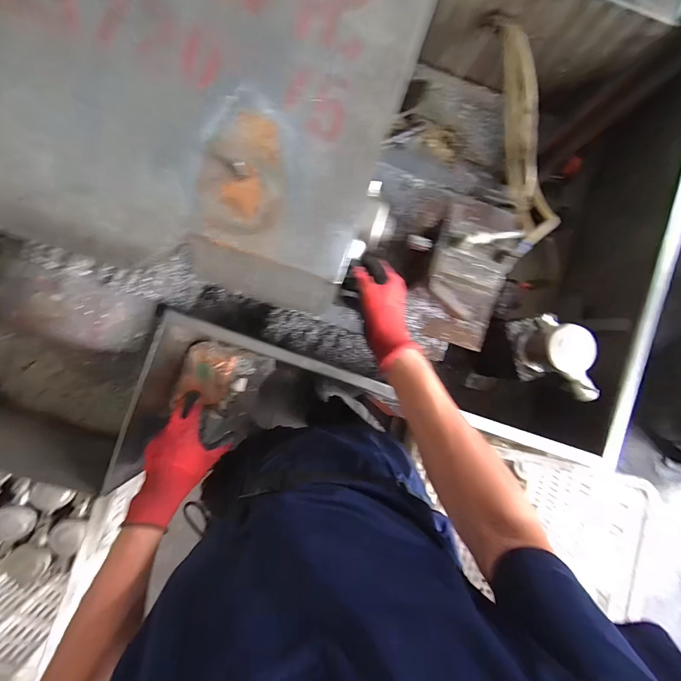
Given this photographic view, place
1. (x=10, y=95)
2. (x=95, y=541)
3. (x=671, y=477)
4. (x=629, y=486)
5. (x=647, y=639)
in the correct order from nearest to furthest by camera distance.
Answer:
1. (x=647, y=639)
2. (x=10, y=95)
3. (x=95, y=541)
4. (x=629, y=486)
5. (x=671, y=477)

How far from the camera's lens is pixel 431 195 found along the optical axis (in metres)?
0.553

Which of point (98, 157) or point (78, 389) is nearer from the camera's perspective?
point (98, 157)

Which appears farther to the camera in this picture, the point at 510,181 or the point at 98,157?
the point at 510,181

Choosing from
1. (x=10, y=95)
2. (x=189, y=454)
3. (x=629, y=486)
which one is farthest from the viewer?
(x=629, y=486)

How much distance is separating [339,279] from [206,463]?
12.45 inches

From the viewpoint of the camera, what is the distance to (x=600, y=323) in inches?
30.57

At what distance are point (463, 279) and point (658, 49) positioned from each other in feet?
1.200

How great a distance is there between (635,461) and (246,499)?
2.205 m

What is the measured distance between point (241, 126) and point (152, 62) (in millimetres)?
95

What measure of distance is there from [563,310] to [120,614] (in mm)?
912

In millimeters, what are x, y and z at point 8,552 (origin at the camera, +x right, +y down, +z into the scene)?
(-714, 455, 711)

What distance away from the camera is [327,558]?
0.266m

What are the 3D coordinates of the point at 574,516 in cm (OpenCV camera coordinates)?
(52.4, 39.5, 74.0)

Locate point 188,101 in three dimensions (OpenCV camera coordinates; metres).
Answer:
(-0.146, -0.231, 0.319)

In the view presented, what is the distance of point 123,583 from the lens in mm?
356

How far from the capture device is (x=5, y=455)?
659 mm

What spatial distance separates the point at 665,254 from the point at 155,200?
0.747 metres

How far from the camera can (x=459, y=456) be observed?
13.95 inches

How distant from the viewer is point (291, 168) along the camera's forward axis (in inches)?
13.46

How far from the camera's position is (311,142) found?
33.5 cm

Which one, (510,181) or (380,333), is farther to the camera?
(510,181)

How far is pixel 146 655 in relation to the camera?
0.257 m
